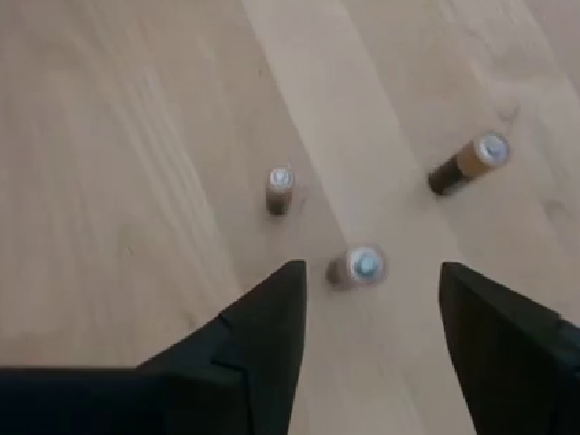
Suppose a coordinate system puts the small battery at (483, 155) at a lower x than the copper-coloured battery at (281, 180). Toward which image side, left or right, does x increase?
left
If the arm slides the copper-coloured battery at (281, 180) to the right in the image, does that move it away from or toward the small battery at (483, 155)?
toward
